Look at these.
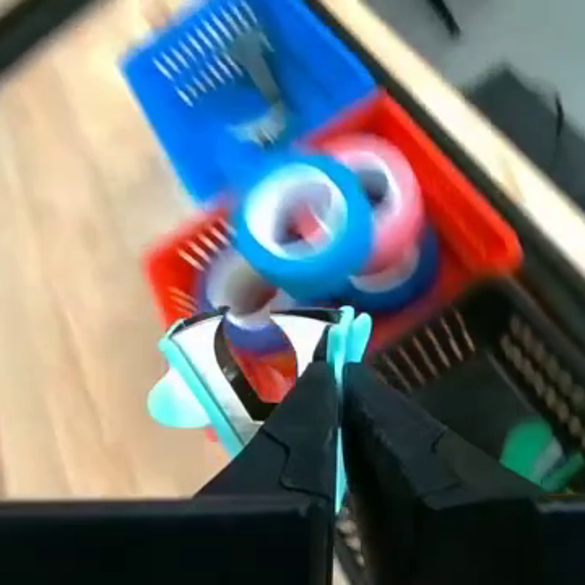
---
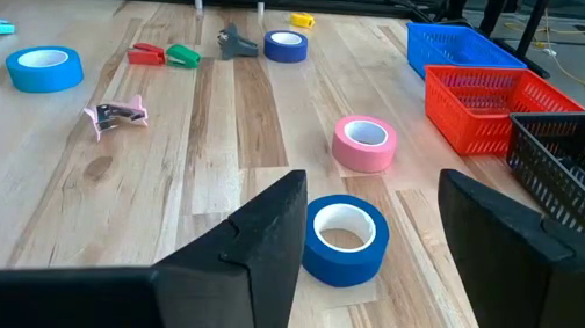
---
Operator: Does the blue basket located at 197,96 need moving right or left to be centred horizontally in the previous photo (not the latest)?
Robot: Right
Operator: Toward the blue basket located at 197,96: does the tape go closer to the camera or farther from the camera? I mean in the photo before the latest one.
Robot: Farther
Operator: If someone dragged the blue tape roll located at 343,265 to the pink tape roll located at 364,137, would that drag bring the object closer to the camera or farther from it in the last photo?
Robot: Farther
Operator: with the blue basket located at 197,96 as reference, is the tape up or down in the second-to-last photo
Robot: Down
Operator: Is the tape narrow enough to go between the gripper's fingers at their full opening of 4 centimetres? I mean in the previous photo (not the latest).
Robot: No
